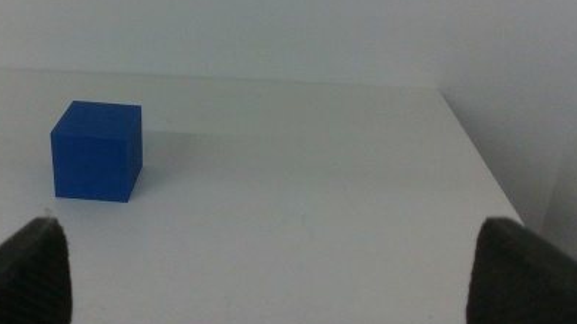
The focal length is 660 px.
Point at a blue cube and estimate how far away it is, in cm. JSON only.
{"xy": [98, 129], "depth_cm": 44.2}
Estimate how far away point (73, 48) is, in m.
0.64
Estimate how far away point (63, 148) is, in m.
0.43
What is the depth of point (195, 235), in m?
0.42
